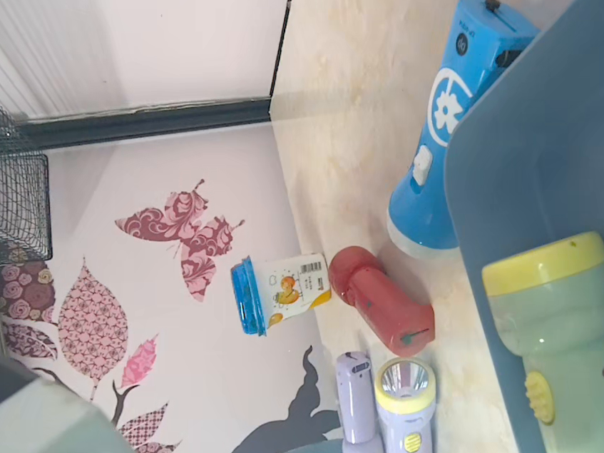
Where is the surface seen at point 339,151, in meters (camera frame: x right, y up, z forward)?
(0.044, 0.074, 0.515)

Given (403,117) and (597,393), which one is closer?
(597,393)

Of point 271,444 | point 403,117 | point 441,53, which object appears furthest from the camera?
point 271,444

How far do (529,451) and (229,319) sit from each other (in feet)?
2.31

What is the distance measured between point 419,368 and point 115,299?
1.957ft

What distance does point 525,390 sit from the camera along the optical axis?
0.574 ft

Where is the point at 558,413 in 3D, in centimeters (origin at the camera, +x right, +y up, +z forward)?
(9.2, -6.3, 15.6)

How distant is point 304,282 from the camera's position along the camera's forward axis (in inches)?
25.40

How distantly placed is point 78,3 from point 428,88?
0.46 m

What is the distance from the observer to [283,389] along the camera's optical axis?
0.84 meters

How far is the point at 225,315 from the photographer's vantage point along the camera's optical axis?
0.85m

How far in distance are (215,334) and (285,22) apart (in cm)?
47.1

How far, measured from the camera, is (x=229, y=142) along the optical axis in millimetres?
897

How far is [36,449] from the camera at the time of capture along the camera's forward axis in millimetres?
102

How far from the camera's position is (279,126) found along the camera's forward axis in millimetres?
815

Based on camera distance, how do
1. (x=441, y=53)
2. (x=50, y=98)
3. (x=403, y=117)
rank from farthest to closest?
(x=50, y=98)
(x=403, y=117)
(x=441, y=53)

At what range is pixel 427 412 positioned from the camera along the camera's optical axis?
0.34 meters

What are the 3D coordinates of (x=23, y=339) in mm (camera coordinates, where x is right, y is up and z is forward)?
(-385, -155, 801)

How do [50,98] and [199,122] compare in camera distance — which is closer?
[50,98]

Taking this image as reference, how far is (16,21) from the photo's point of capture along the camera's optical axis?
608 mm

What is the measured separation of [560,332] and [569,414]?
0.03m

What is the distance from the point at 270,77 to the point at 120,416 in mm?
536
